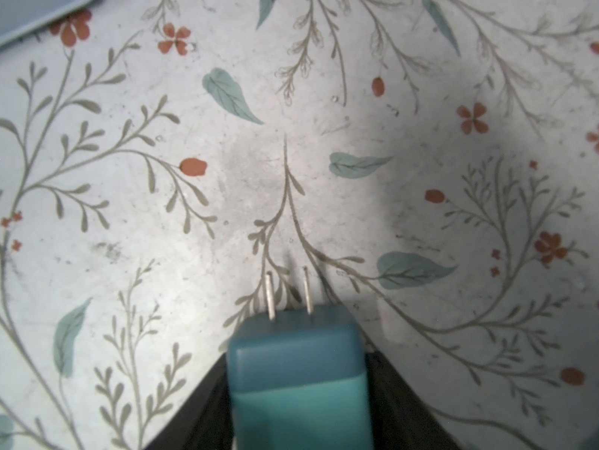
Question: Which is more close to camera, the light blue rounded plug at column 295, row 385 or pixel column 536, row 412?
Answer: light blue rounded plug at column 295, row 385

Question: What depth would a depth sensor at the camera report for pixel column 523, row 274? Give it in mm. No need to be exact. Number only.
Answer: 99

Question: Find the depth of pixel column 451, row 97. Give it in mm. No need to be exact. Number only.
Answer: 105

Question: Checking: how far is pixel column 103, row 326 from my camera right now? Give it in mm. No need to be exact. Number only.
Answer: 102

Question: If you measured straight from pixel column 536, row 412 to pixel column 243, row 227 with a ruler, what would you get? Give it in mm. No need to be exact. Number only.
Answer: 132

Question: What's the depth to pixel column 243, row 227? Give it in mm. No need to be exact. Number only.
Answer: 104

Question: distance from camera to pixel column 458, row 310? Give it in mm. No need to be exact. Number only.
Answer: 98

